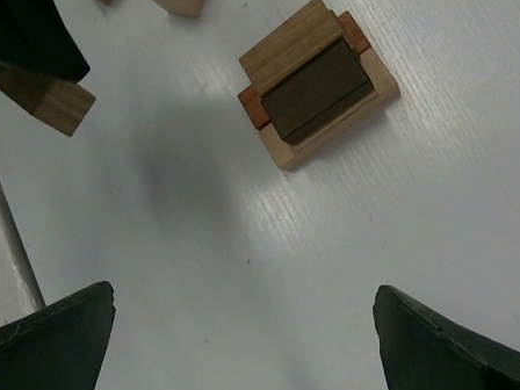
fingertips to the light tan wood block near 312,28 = 7.2 inches
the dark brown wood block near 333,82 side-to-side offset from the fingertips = 1.8 inches to the right
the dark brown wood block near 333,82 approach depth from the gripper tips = 5.9 inches
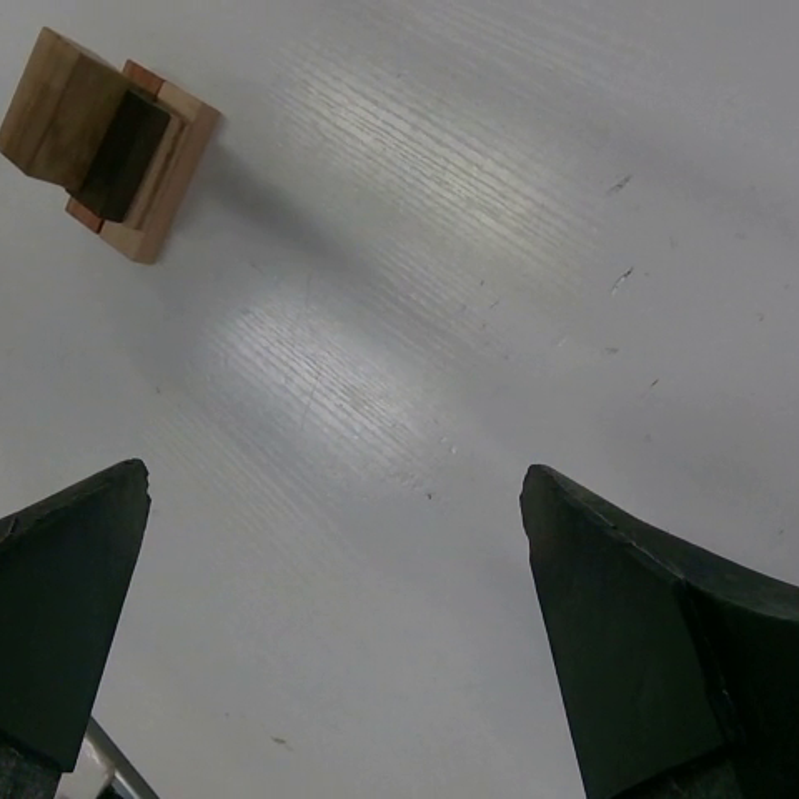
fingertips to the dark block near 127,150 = 9.1 inches
